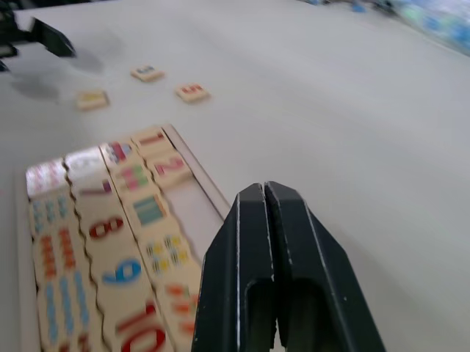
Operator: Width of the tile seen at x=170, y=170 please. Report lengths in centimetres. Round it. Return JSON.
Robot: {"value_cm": 3}
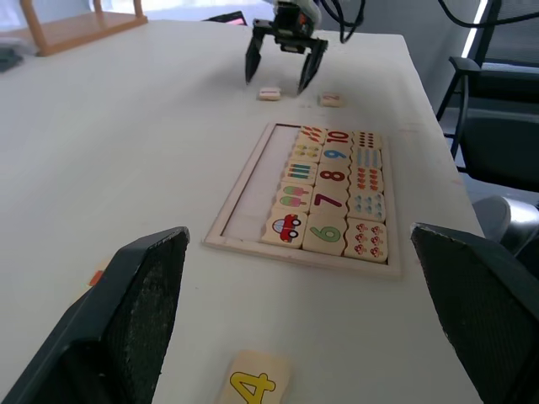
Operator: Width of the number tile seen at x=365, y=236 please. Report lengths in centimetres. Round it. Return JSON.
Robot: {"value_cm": 3}
